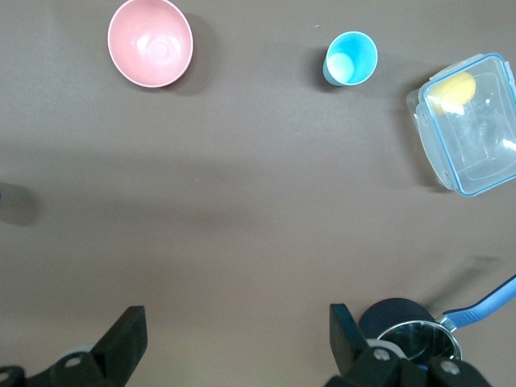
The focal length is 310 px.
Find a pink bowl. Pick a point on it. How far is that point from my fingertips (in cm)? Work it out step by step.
Where the fingertips would meet: at (239, 308), depth ≈ 16.4 cm
Pink bowl: at (149, 34), depth ≈ 51.4 cm
Ahead = object depth - fingertip depth = 51.4 - 16.4 = 35.0 cm
Right of the fingertips ≈ -17.3 cm
Down from the fingertips ≈ -32.7 cm
Straight-line distance = sqrt(ahead^2 + right^2 + down^2) = sqrt(35.0^2 + (-17.3)^2 + (-32.7)^2) = 50.9 cm
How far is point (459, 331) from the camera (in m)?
0.638
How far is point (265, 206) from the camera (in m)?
0.586
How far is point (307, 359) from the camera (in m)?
0.658
